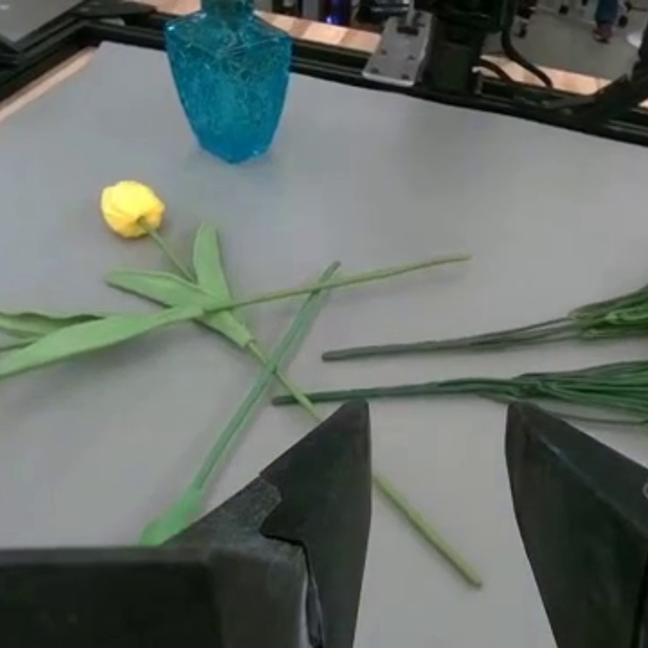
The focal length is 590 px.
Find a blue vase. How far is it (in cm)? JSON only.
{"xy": [229, 53], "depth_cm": 40.1}
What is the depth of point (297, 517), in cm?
6.4
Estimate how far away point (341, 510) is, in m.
0.07
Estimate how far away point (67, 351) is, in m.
0.28
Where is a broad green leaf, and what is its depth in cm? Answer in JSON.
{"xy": [101, 333], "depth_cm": 29.2}
